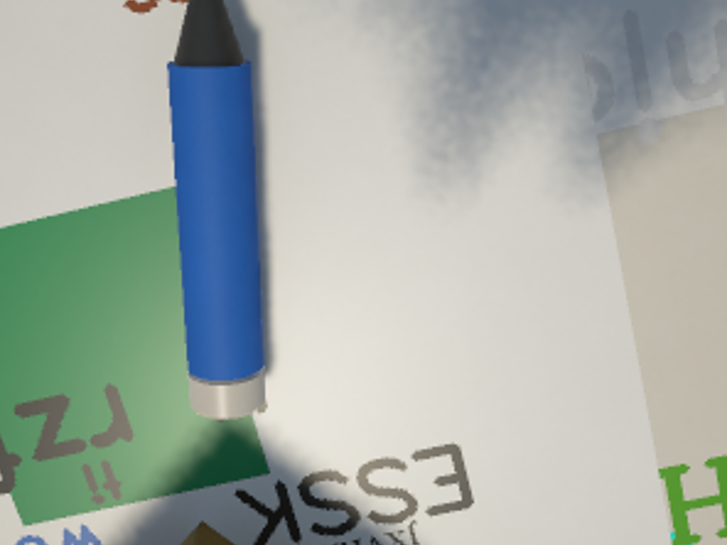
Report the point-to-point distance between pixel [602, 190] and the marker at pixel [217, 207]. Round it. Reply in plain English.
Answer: approx 8cm
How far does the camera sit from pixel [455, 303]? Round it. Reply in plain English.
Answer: It's roughly 21cm from the lens.
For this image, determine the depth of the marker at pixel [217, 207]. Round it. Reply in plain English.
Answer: Around 19cm.
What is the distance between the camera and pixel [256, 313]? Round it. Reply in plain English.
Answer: Somewhere near 21cm.
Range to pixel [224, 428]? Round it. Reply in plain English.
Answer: That's 22cm.
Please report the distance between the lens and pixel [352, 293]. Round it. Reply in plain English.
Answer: The depth is 21cm.
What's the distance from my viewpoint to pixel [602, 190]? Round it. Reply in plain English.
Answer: Maybe 21cm.
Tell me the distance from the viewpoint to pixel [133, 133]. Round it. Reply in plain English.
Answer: Roughly 21cm from the viewpoint.
